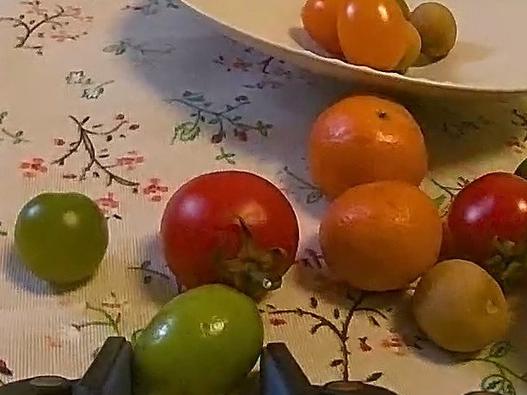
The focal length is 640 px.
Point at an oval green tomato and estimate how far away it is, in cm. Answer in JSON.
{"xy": [198, 340], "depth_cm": 14.5}
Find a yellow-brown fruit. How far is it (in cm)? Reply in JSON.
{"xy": [462, 306], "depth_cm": 16.8}
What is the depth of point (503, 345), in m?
0.18
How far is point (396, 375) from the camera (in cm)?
17.1
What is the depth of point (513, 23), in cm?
30.0
